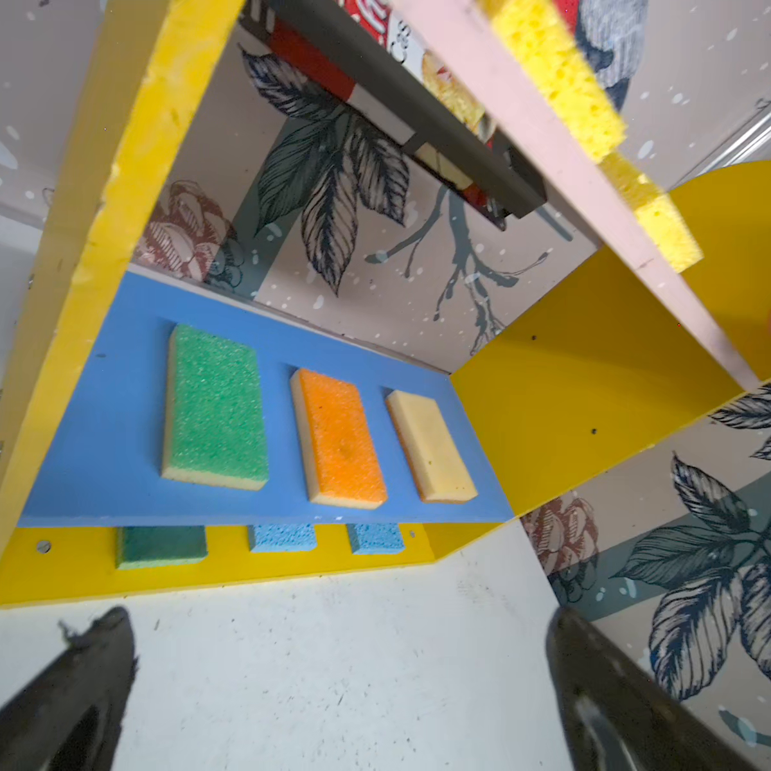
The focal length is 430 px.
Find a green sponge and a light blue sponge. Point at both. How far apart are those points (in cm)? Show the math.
Green sponge: at (214, 451), depth ≈ 28.9 cm
Light blue sponge: at (266, 536), depth ≈ 43.6 cm
Difference in the image plane ≈ 10.5 cm
Depth difference = 43.6 - 28.9 = 14.7 cm
Total distance = sqrt(difference in the image plane^2 + depth difference^2) = sqrt(10.5^2 + 14.7^2) = 18.1 cm
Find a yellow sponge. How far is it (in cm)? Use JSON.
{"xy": [651, 204], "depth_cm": 20.1}
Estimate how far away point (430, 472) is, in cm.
42.9
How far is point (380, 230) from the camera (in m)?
0.710
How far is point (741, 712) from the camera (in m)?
0.600
